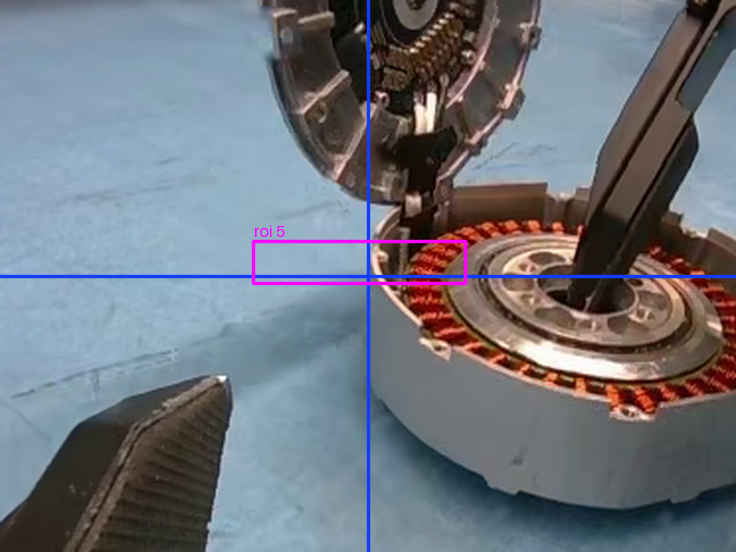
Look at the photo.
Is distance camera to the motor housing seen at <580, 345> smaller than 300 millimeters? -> Yes
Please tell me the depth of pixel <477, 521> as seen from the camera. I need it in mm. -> 143
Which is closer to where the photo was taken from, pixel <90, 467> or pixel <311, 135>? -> pixel <90, 467>
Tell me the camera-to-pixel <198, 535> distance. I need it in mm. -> 93
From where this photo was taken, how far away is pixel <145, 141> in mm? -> 299
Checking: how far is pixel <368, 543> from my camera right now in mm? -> 136
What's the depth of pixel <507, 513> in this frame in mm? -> 145
